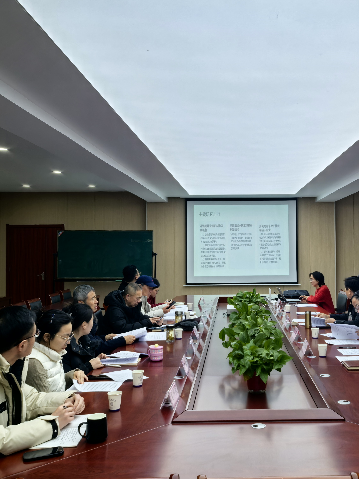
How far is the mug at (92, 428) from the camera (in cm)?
211.5
